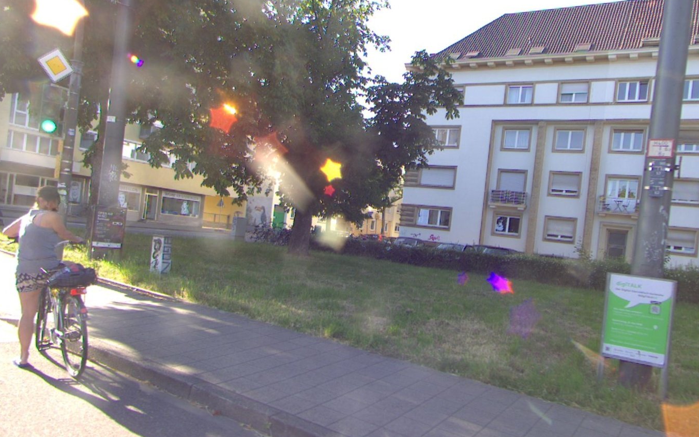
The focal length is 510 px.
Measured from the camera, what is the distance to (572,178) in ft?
115

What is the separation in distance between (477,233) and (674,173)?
110ft

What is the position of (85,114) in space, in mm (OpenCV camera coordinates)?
(-9662, -3682, 19866)

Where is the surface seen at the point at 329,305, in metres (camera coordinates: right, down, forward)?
(-0.32, 1.38, 8.33)

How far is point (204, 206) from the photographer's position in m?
60.6

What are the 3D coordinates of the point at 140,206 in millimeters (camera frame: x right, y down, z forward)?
(-18191, -1005, 46608)

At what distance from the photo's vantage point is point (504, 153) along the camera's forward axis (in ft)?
124

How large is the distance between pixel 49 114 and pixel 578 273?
20.6 meters

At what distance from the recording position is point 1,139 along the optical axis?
3648 centimetres

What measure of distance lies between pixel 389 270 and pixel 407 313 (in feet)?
32.9

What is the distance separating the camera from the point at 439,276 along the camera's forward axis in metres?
17.8

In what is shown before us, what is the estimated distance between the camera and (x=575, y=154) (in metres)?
35.0

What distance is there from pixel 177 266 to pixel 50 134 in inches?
1384

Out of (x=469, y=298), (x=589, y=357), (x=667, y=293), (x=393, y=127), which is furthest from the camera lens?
(x=393, y=127)

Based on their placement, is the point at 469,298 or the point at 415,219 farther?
the point at 415,219

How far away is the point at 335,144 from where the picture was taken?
18081 mm

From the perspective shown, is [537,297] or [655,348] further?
[537,297]

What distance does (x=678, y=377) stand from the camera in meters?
6.13

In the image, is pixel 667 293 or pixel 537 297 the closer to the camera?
pixel 667 293

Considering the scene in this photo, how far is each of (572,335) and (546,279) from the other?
12.6m

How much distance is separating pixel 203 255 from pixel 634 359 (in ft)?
44.2

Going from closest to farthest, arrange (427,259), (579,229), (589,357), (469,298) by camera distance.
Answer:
1. (589,357)
2. (469,298)
3. (427,259)
4. (579,229)

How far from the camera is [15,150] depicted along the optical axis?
3832 cm
